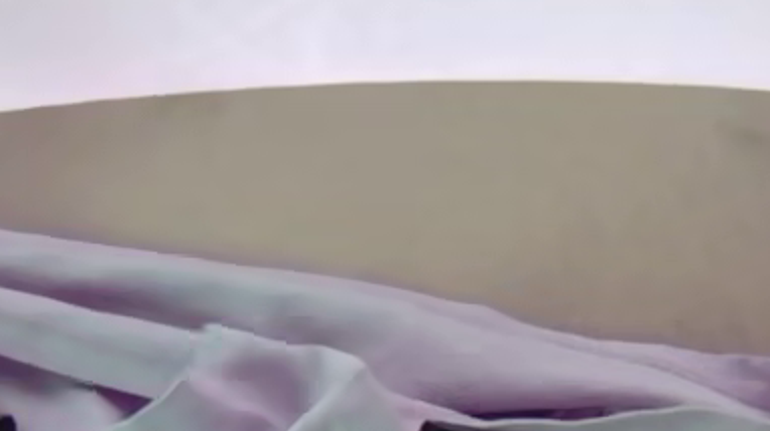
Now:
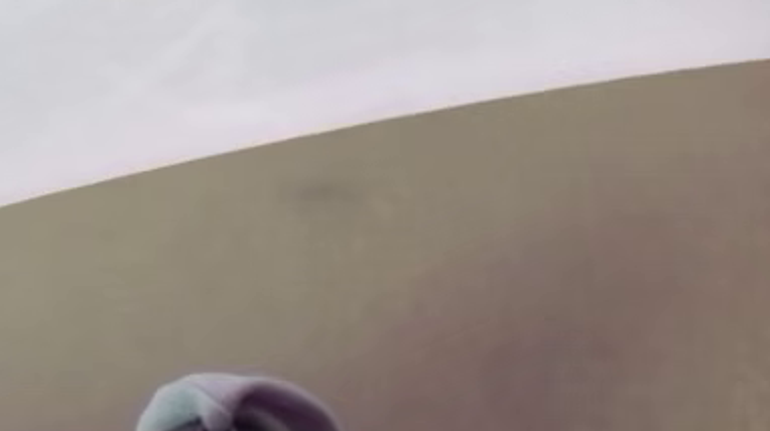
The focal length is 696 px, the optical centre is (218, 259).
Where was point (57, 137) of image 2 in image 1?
[503, 28]
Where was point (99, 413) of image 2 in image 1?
[619, 297]
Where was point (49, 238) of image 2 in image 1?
[513, 122]
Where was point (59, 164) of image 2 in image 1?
[495, 55]
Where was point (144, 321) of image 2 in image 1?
[640, 217]
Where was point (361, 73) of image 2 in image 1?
[761, 48]
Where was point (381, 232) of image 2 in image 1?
out of view
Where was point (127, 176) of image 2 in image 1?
[580, 82]
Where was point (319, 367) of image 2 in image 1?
out of view
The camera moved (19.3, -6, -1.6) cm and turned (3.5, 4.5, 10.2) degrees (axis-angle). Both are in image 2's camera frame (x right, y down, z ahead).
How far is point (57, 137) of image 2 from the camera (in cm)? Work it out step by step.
In image 1: (503, 28)
Lens distortion: too large to triangulate
Depth ≈ 37.1 cm
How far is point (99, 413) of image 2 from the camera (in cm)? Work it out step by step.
In image 1: (619, 297)
Lens distortion: too large to triangulate
Depth ≈ 27.5 cm
